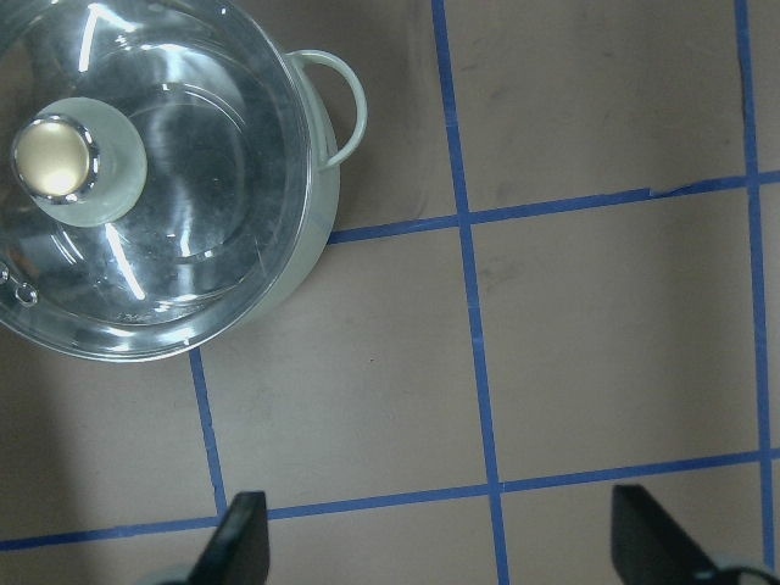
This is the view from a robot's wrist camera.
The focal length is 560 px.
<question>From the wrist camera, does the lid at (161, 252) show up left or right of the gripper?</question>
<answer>That's left.</answer>
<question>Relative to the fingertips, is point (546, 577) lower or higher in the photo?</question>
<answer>Point (546, 577) is lower in the photo.</answer>
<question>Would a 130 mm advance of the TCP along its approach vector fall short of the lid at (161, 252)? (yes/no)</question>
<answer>Yes</answer>
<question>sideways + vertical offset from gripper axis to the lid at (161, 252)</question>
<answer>It's 176 mm left and 64 mm up.</answer>
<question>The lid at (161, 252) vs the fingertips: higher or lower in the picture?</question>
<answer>In the picture, the lid at (161, 252) appears higher than the fingertips.</answer>
